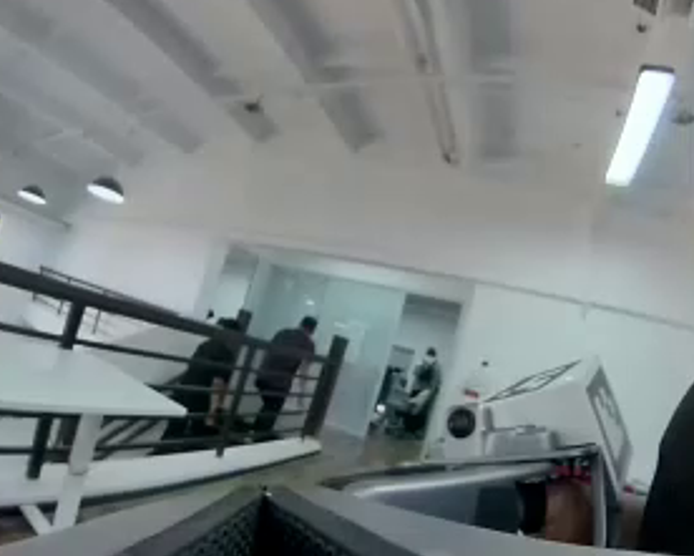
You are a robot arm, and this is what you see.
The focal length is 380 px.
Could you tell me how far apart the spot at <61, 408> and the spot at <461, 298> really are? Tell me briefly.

Approximately 5.54 meters.

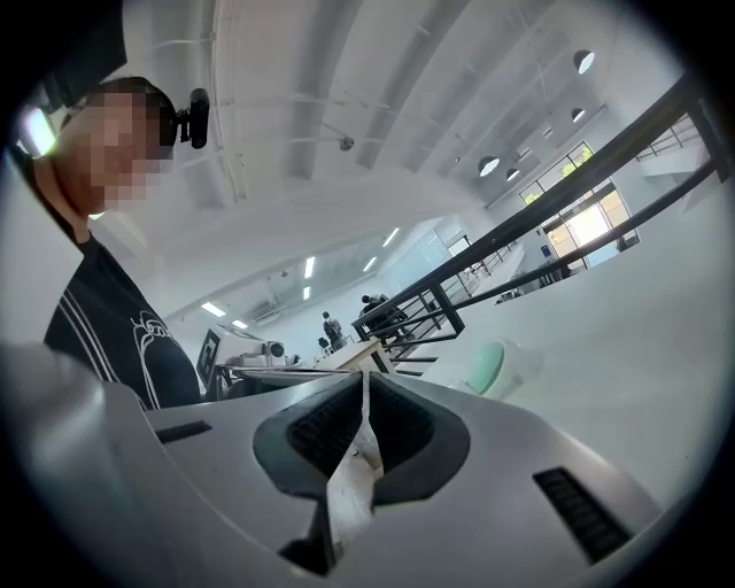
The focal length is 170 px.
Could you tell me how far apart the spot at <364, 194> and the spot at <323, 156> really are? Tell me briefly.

Approximately 1.06 meters.

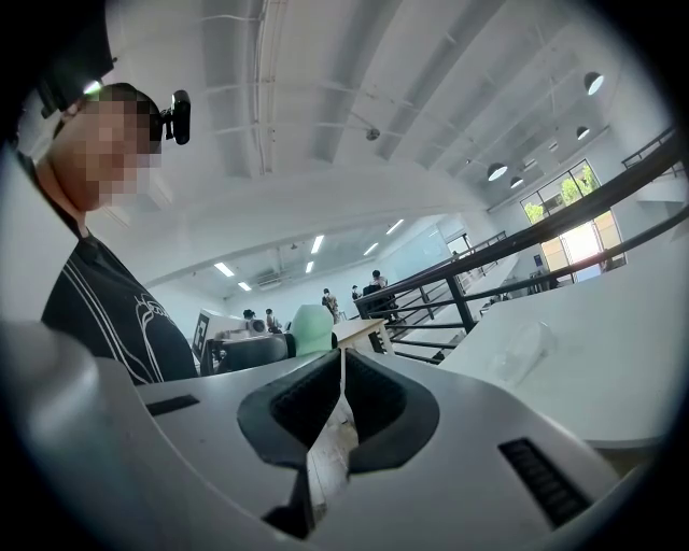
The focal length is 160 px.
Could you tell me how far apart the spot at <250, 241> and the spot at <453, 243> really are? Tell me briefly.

Approximately 6.38 meters.

